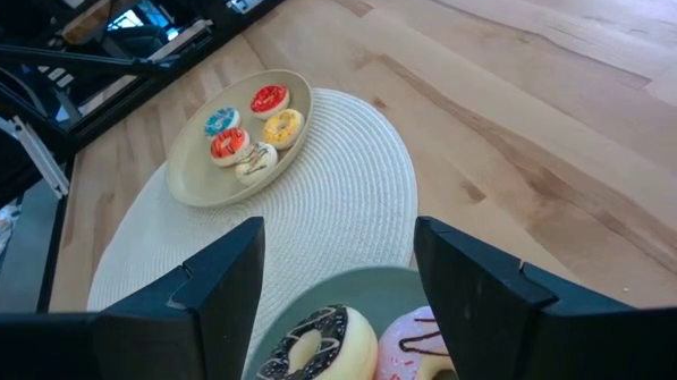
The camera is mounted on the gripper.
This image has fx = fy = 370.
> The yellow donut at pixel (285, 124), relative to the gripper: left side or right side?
left
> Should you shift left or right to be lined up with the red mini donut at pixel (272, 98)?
left
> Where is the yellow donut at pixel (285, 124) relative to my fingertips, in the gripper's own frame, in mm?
left by 40 millimetres, down by 30 millimetres, forward by 290 millimetres
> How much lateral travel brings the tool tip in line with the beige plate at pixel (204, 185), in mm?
left by 135 millimetres
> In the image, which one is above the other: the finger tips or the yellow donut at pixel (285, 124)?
the yellow donut at pixel (285, 124)
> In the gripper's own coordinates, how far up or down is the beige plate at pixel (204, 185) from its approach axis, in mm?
down by 103 millimetres
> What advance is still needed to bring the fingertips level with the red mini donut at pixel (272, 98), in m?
roughly 0.344 metres
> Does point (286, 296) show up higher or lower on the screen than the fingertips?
lower
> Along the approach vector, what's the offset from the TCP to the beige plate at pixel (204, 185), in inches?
roughly 11.7 inches
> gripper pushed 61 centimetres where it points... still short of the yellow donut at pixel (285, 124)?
no
